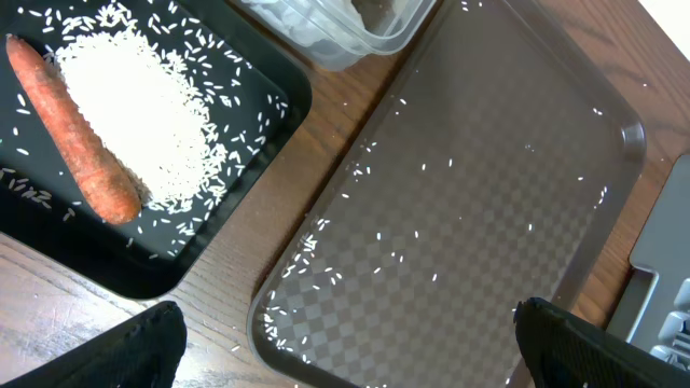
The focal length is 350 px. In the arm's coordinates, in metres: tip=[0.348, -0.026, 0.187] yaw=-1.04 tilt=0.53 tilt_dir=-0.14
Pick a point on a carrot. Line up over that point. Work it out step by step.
Carrot: pixel (101, 178)
Spot straight below the gripper: (261, 224)
Gap right in the image ~ -0.102 m
Gap up in the image ~ 0.036 m
Image right, in the arm's axes = (cos(yaw), sin(yaw)) = (cos(-1.04), sin(-1.04)) = (0.506, -0.862)
Image up, in the arm's axes = (-sin(yaw), cos(yaw)) = (0.862, 0.506)
Move = gap right * image right + gap up * image up = -0.102 * (0.506, -0.862) + 0.036 * (0.862, 0.506) = (-0.021, 0.106) m
New position = tip + move = (0.348, -0.026) + (-0.021, 0.106) = (0.327, 0.080) m
Distance to move = sqrt((-0.021)**2 + 0.106**2) = 0.108 m
Lined up before moving (within 0.02 m)? 0.108 >= 0.02, so no
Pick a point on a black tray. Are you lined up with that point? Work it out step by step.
Black tray: pixel (501, 106)
Spot straight below the gripper: (261, 224)
Gap right in the image ~ 0.230 m
Gap up in the image ~ 0.110 m
Image right, in the arm's axes = (cos(yaw), sin(yaw)) = (cos(-1.04), sin(-1.04)) = (0.506, -0.862)
Image up, in the arm's axes = (-sin(yaw), cos(yaw)) = (0.862, 0.506)
Move = gap right * image right + gap up * image up = 0.230 * (0.506, -0.862) + 0.110 * (0.862, 0.506) = (0.211, -0.143) m
New position = tip + move = (0.348, -0.026) + (0.211, -0.143) = (0.559, -0.169) m
Distance to move = sqrt(0.211**2 + (-0.143)**2) = 0.255 m
Lined up (within 0.02 m)? 0.255 >= 0.02, so no
